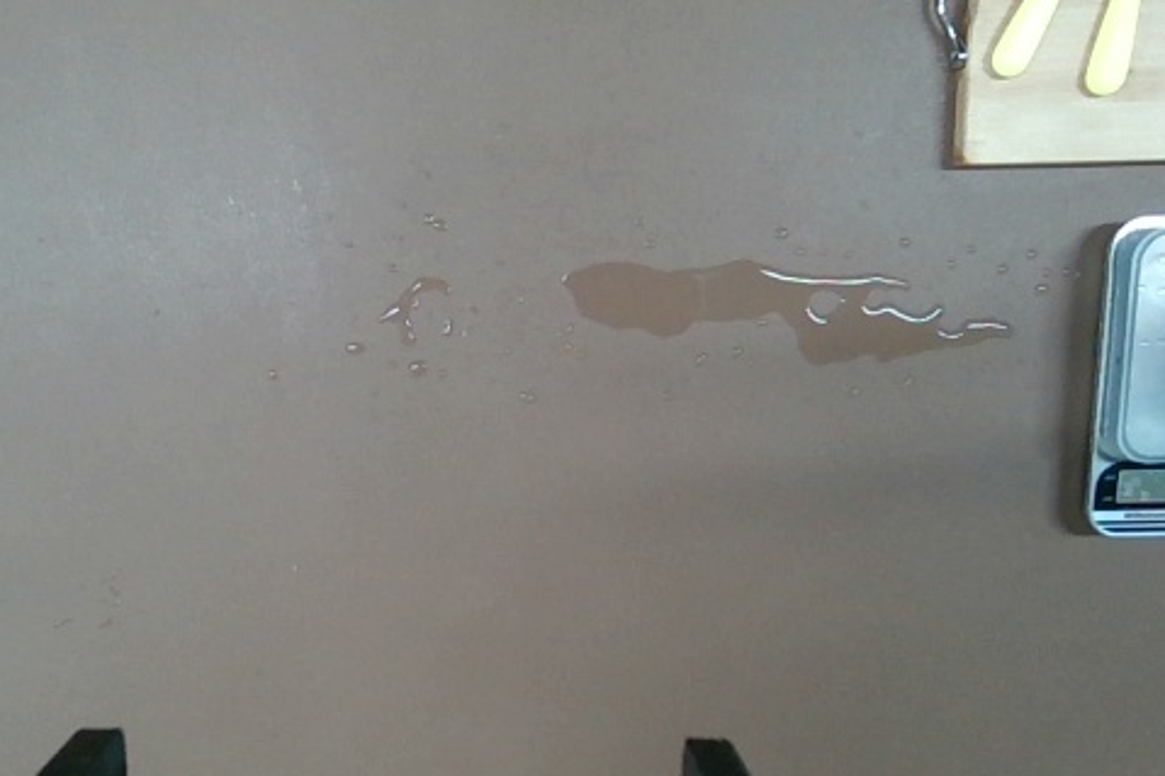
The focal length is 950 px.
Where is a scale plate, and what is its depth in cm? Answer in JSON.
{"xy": [1163, 446], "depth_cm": 58.0}
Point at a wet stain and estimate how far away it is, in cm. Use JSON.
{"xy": [837, 315], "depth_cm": 60.7}
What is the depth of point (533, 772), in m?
0.67
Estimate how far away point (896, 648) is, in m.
0.65
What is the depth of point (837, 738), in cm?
66.0
